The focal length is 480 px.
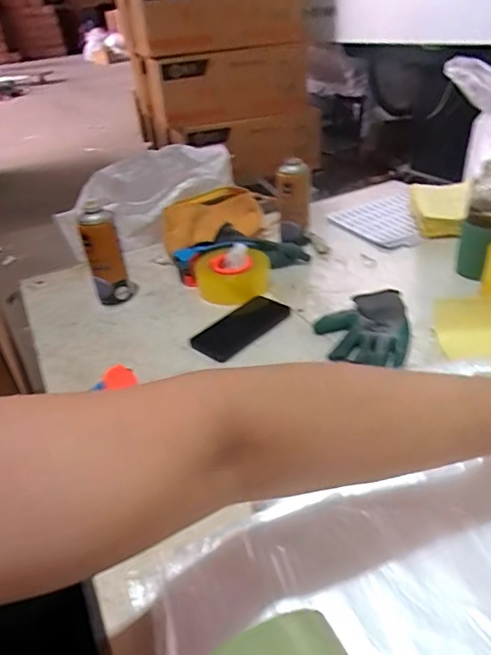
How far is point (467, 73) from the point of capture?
1933 mm

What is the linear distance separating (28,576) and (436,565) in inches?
12.69

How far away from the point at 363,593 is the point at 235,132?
2.44m

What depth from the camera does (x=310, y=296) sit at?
33.77 inches

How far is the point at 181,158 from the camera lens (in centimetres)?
127.4

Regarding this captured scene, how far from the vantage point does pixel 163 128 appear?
272.5 centimetres

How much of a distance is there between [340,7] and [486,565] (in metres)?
2.58

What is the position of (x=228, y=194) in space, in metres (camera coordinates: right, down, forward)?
(-0.037, -0.286, 1.030)

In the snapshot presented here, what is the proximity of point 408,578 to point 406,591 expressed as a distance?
0.01 metres

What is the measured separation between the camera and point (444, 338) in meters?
0.71

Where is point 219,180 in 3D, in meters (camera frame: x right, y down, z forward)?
(-0.061, -0.348, 1.130)

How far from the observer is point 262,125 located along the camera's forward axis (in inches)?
97.37

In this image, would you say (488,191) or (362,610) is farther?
(488,191)

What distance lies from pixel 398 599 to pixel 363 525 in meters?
0.06

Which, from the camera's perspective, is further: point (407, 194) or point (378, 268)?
point (407, 194)

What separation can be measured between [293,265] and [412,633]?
0.69m

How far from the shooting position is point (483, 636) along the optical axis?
1.113ft

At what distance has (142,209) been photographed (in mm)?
1064

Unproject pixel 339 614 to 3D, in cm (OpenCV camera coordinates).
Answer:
(7.2, 21.8, 36.4)

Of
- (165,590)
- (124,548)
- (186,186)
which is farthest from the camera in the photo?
(186,186)

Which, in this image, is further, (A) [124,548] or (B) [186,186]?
(B) [186,186]

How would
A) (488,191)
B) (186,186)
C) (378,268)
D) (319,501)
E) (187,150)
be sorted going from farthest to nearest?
1. (187,150)
2. (186,186)
3. (378,268)
4. (488,191)
5. (319,501)

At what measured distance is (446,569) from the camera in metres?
0.38
